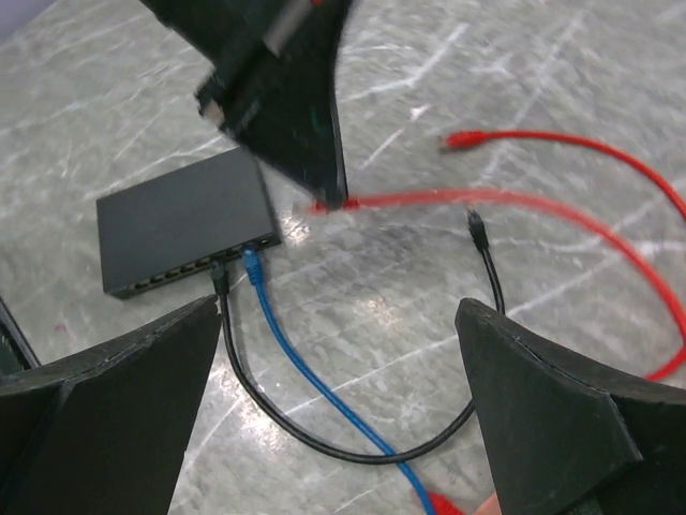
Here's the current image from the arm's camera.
Which lies at the greater depth: the surface at 444,467 or the surface at 518,221?
Answer:
surface at 518,221
how far the surface at 456,300 from the surface at 518,221
Measure in cm. Roughly is fine. Number only.
Answer:
9
Is the surface at 165,141 set back farther from the camera than the surface at 456,300? Yes or no?
Answer:
Yes.
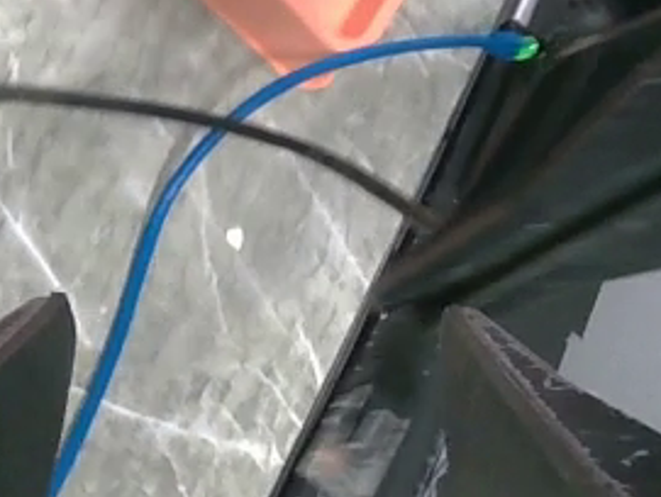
Which lies at the greater depth: the surface at 145,142 or the surface at 537,344?
Answer:
surface at 537,344
how far the surface at 69,144 from the surface at 654,461
Measure in cm. Roughly is fine. Number only.
Answer:
33
Is the surface at 630,366 set back farther from the camera than the surface at 69,144? Yes or no?
Answer:
Yes.
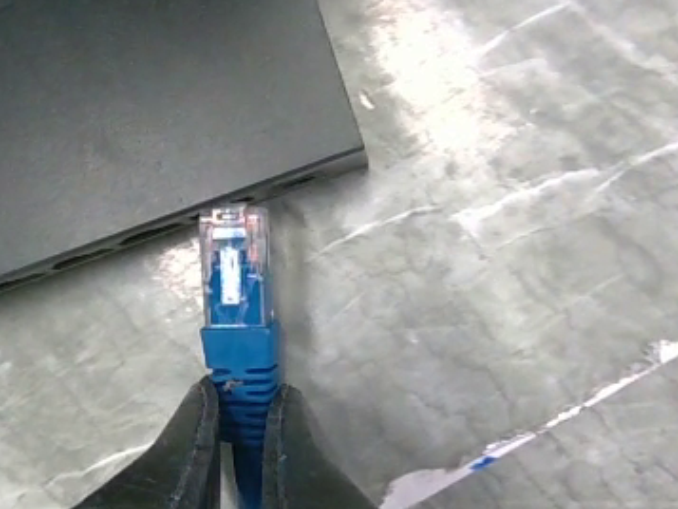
how far the surface at 513,392 from the surface at 247,14
Measure in cm. Roughly is fine. Number only.
Answer:
9
Is the surface at 513,392 set back farther from the camera than the surface at 247,14? Yes or no?
Answer:
Yes.
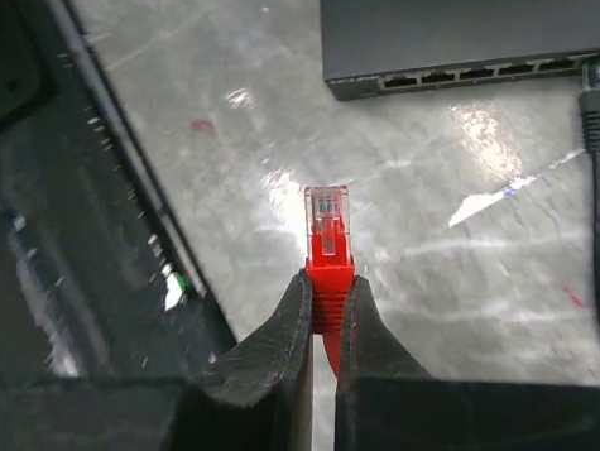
how far the surface at 502,58 from the surface at 416,185
Measure in cm. Roughly is fine. Number only.
Answer:
6
Is the surface at 416,185 set back farther from the camera than the surface at 490,32? Yes or no?
Answer:
Yes.
